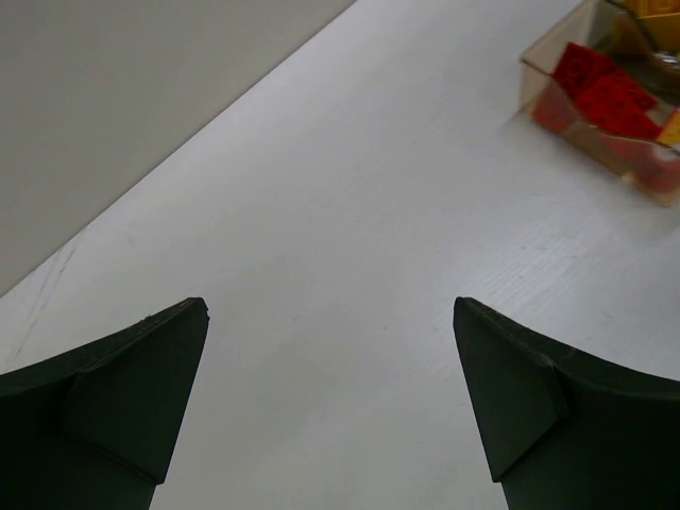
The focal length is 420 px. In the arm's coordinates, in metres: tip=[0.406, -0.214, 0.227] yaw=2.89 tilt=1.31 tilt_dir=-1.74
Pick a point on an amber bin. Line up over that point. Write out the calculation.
Amber bin: pixel (645, 164)
Spot straight below the gripper: (409, 380)
Error right in the picture ≈ 0.192 m
Error up in the picture ≈ 0.144 m
Picture right, in the arm's axes = (cos(yaw), sin(yaw)) = (cos(2.89), sin(2.89)) = (-0.969, 0.249)
Picture up, in the arm's axes = (-sin(yaw), cos(yaw)) = (-0.249, -0.969)
Move = error right · picture right + error up · picture up = 0.192 · (-0.969, 0.249) + 0.144 · (-0.249, -0.969) = (-0.222, -0.092) m
Target = tip + move = (0.406, -0.214) + (-0.222, -0.092) = (0.184, -0.306) m
Length of the move = √((-0.222)² + (-0.092)²) = 0.240 m
Lined up already (within 0.02 m)? 0.240 ≥ 0.02, so no
